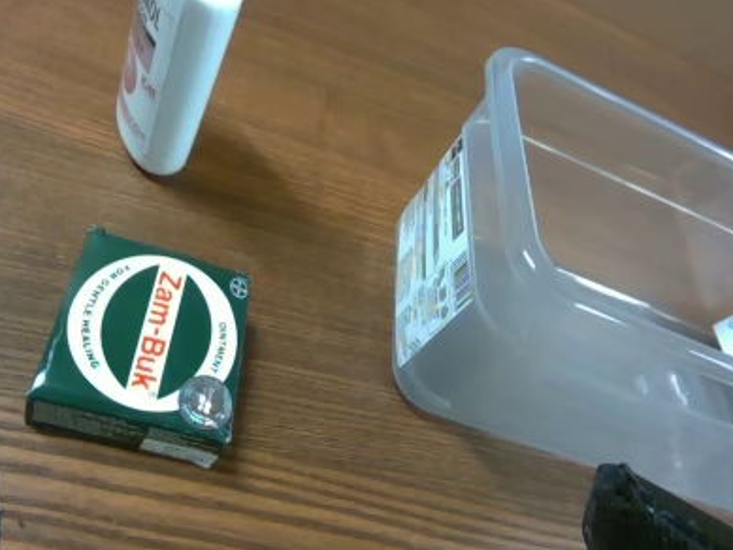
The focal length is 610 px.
the spot at pixel <85, 387> camera range (mm):
173
estimated depth of the spot at pixel <441, 10> (mm):
484
3D distance between the spot at pixel <340, 287> and the spot at pixel <326, 110> (mm):
121
